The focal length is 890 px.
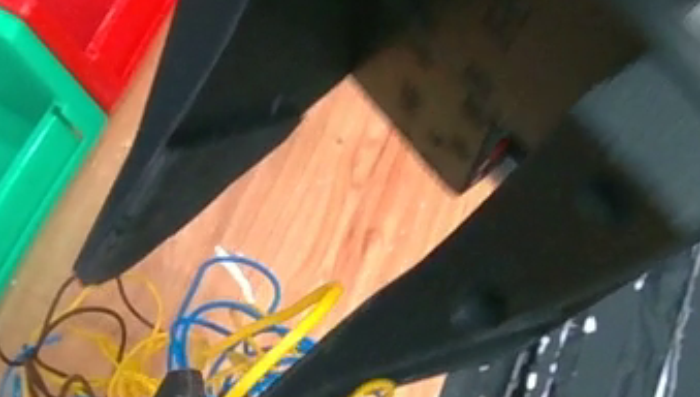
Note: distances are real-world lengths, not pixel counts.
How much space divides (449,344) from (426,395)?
28.5 centimetres

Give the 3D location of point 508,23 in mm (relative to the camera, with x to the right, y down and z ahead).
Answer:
(22, -25, 138)

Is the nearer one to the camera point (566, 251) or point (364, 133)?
point (566, 251)

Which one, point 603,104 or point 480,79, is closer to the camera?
point 603,104

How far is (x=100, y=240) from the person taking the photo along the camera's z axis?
0.180 meters

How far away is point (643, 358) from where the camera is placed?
1.506 ft

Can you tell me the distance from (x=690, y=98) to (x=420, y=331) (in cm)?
5.8

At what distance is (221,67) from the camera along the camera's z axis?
0.526 ft

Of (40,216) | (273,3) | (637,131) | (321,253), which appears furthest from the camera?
(321,253)

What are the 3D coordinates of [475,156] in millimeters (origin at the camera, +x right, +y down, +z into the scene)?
(23, -8, 179)

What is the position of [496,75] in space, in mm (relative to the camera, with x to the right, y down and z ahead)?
(23, -19, 151)

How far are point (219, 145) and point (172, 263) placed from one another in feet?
0.779

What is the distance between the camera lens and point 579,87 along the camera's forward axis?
0.440 ft

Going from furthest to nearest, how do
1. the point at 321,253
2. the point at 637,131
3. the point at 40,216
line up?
the point at 321,253
the point at 40,216
the point at 637,131

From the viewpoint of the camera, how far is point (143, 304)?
40.0 cm

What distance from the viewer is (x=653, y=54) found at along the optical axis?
0.375 feet

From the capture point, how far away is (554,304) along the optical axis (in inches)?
5.23

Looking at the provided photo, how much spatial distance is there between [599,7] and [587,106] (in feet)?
0.046

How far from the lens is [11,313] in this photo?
1.256ft

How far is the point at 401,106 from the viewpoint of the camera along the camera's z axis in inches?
7.70

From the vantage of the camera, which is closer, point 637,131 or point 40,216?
point 637,131

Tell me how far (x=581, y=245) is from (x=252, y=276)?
306mm

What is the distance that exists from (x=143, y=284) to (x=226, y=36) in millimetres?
268
